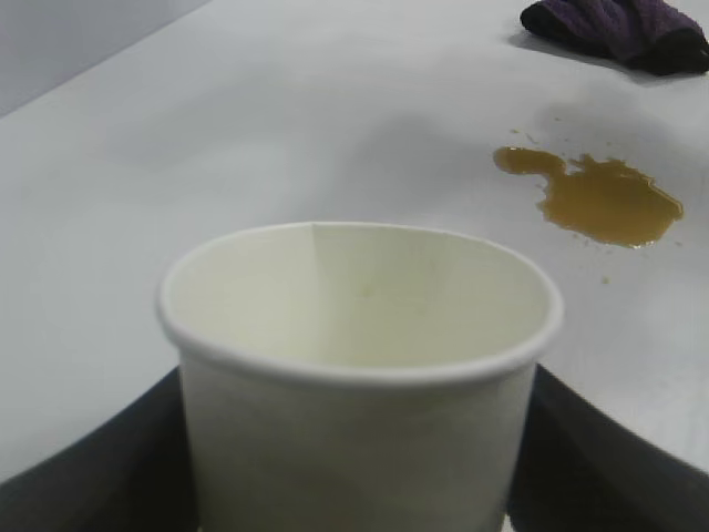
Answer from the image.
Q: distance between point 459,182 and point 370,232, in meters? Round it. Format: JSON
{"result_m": 0.14}

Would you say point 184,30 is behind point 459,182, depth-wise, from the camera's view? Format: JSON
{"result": true}

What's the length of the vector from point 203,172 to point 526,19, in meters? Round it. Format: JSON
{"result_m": 0.23}

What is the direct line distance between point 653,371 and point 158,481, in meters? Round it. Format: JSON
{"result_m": 0.17}

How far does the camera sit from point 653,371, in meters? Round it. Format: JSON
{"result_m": 0.20}

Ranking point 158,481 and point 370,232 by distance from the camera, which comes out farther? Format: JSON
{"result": "point 370,232"}

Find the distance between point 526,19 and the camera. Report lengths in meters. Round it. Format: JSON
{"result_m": 0.37}

